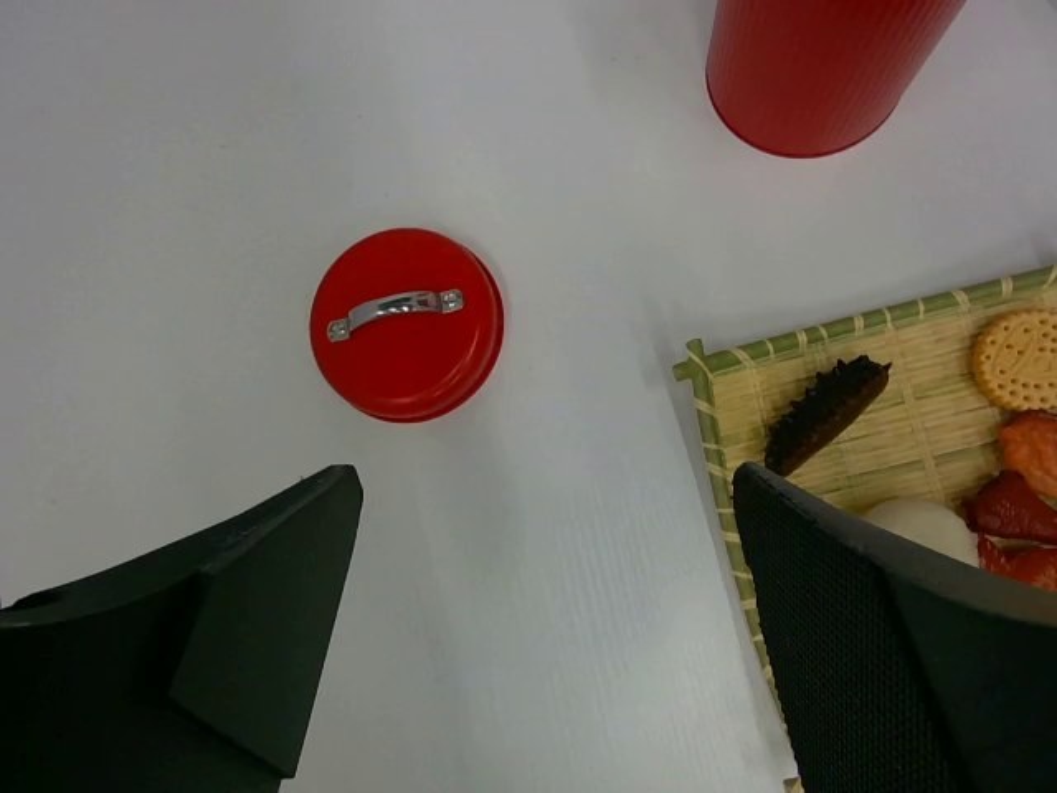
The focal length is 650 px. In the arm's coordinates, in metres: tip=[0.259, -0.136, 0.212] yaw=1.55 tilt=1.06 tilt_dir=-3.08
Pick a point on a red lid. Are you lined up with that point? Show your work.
Red lid: pixel (417, 347)
Going straight down, the gripper lands at: (598, 500)
Offset right in the picture ~ -0.093 m
Offset up in the picture ~ 0.080 m
Picture right, in the arm's axes = (cos(yaw), sin(yaw)) = (cos(1.55), sin(1.55)) = (0.021, 1.000)
Picture up, in the arm's axes = (-sin(yaw), cos(yaw)) = (-1.000, 0.021)
Move = offset right * picture right + offset up * picture up = -0.093 * (0.021, 1.000) + 0.080 * (-1.000, 0.021) = (-0.082, -0.091) m
Goal = tip + move = (0.259, -0.136) + (-0.082, -0.091) = (0.177, -0.227) m
Distance to move = sqrt((-0.082)**2 + (-0.091)**2) = 0.122 m
Lined up (within 0.02 m)? 0.122 >= 0.02, so no
